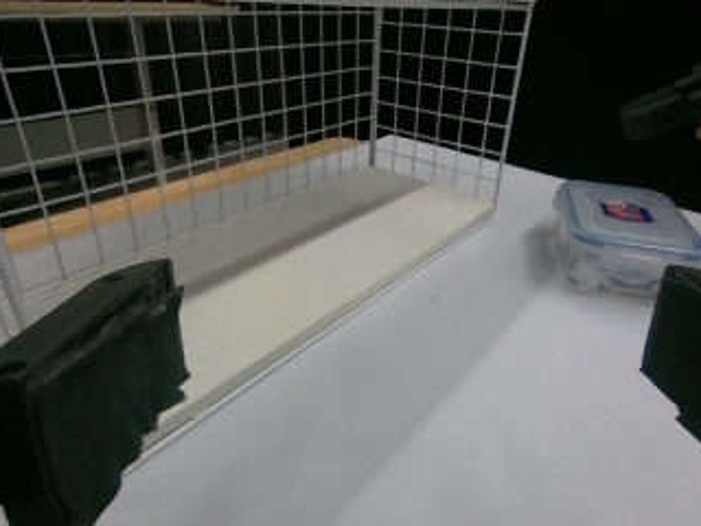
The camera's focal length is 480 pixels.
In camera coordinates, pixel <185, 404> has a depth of 0.233 meters.
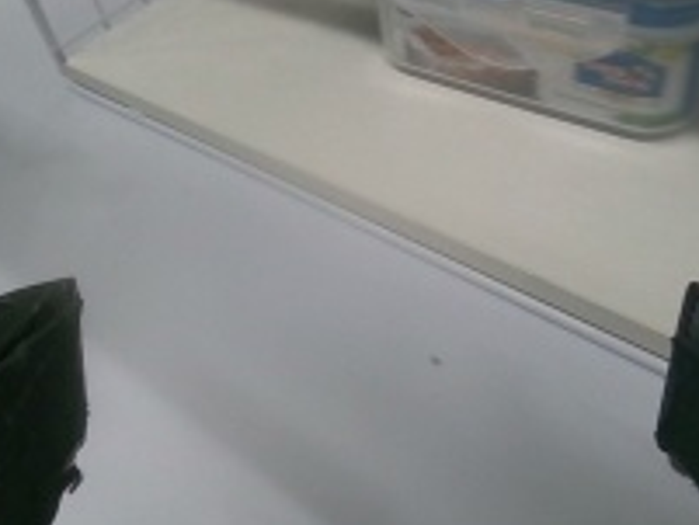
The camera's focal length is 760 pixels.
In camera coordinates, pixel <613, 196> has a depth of 0.229 meters.
